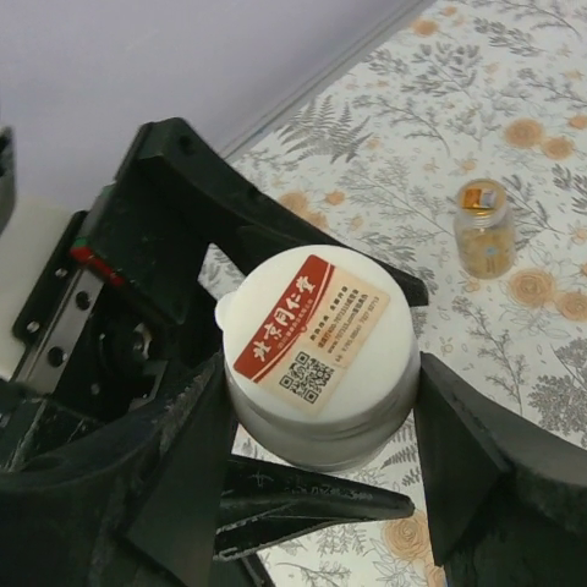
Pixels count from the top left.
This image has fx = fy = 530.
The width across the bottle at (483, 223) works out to five centimetres.
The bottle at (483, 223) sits forty-two centimetres from the camera.
